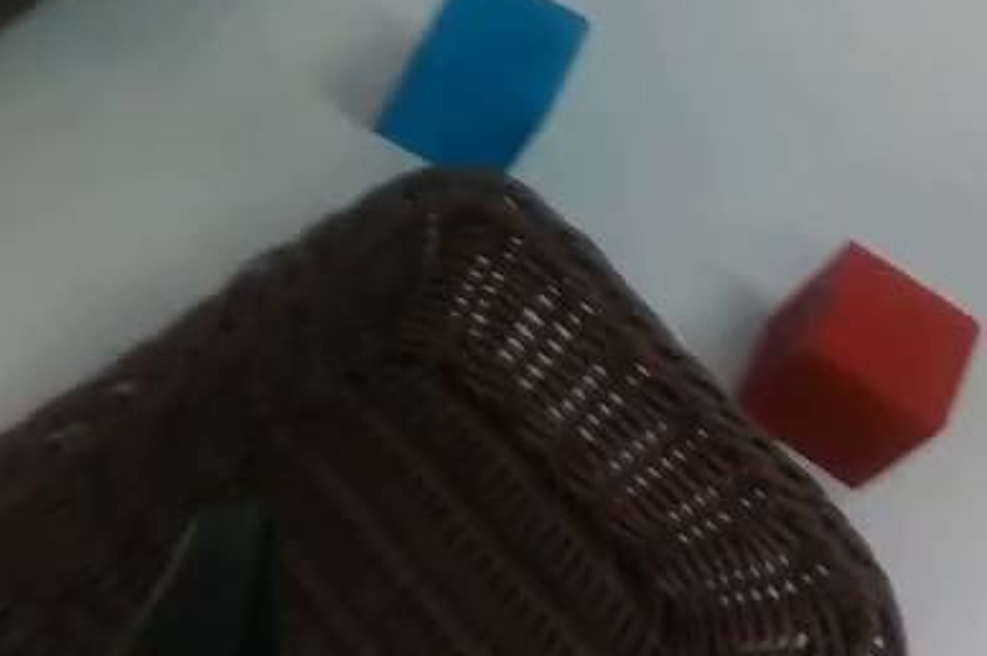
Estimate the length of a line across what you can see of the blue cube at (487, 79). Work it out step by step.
Actual span ≈ 4.8 cm
Opposite edges: (418, 43), (549, 111)
Span in pixels = √((549 - 418)² + (111 - 43)²) = 148 px
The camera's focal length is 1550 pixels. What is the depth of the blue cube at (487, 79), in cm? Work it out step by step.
Distance from the camera = focal length × actual span / span in pixels = 1550 × 4.8 / 148 = 50.3 cm
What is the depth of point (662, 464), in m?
0.447
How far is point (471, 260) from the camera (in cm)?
46.1
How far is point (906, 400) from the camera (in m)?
0.478
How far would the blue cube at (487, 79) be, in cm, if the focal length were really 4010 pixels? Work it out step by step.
Distance from the camera = focal length × actual span / span in pixels = 4010 × 4.8 / 148 = 130.1 cm
